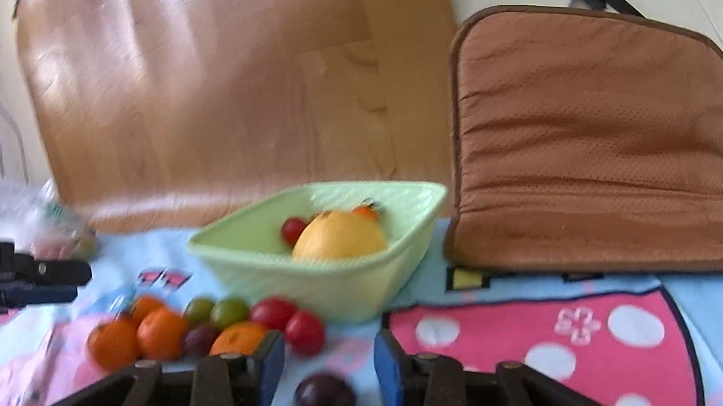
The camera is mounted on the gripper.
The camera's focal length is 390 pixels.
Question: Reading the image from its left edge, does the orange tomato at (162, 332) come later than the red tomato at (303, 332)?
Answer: No

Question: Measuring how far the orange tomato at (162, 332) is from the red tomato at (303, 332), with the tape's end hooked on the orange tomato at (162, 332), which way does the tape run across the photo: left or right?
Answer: Right

